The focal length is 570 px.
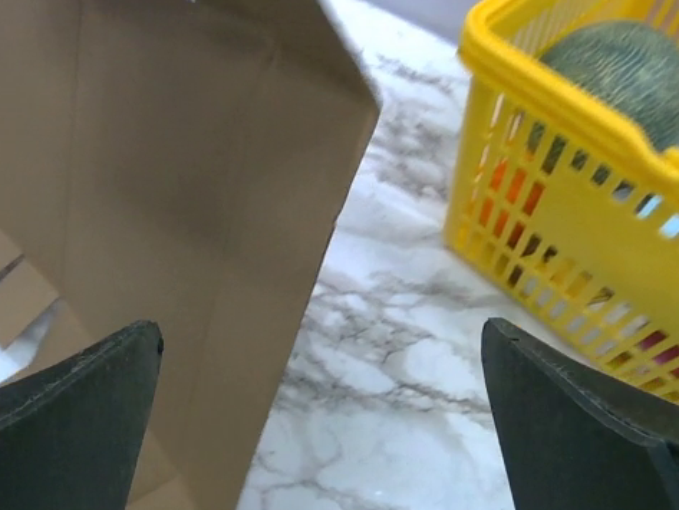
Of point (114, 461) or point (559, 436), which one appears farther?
point (114, 461)

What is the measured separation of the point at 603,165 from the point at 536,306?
0.181 meters

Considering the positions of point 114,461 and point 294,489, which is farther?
point 294,489

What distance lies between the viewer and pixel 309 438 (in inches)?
17.27

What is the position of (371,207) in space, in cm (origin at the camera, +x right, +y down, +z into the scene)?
(3.1, -4.6, 55.2)

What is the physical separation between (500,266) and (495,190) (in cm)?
9.0

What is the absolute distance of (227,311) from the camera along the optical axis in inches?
10.18

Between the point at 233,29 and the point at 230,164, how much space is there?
5.4cm

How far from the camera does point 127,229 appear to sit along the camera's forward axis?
321 millimetres

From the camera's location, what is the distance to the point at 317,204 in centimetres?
20.2

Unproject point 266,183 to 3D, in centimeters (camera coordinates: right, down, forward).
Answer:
(-2.9, -2.8, 22.3)

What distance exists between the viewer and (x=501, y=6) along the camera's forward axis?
1.115ft

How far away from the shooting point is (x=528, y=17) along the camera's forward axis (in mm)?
370

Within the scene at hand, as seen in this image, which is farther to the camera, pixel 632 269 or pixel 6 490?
pixel 632 269

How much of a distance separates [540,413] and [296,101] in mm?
139

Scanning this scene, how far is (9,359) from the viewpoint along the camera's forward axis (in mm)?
452

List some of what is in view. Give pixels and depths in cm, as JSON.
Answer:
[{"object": "box", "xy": [138, 127], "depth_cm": 28.8}]

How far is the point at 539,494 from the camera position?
4.21 inches
